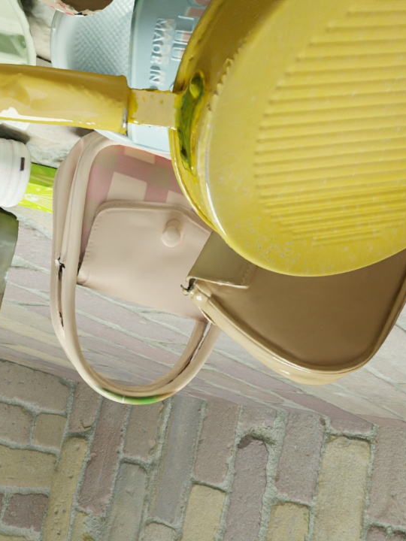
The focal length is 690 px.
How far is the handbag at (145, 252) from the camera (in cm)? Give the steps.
Endpoints: (97, 133), (124, 403)
Actual size ≈ 24.9 cm
Apparent size = √((124 − 97)² + (403 − 133)²) = 271 px
Distance = focal length × actual size ÷ apparent size = 690 × 24.9 ÷ 271 = 63.4 cm
